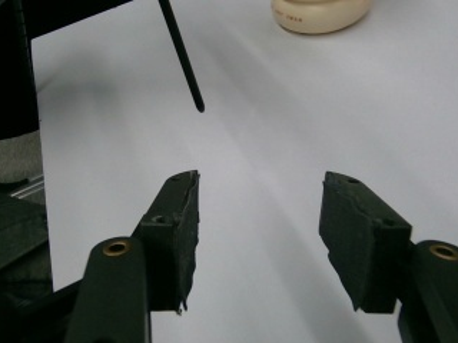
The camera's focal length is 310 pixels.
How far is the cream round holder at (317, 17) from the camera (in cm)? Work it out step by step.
Real span ≈ 8.5 cm
Edge pixels: (275, 17), (362, 17)
Span in pixels = 362 − 275 = 87 px
Depth = focal length × real span / span in pixels = 310 × 8.5 / 87 = 30.3 cm
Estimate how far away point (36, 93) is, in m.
0.363
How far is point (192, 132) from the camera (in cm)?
26.9
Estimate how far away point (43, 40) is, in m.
0.445
